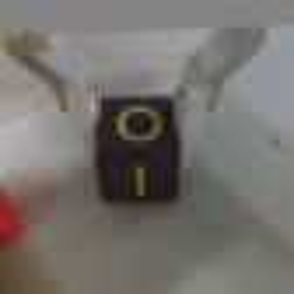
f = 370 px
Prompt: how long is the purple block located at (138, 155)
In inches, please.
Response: 1.9 inches

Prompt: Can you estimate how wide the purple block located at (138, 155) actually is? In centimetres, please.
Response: 3.3 centimetres

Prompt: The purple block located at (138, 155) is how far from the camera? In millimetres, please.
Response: 156 millimetres

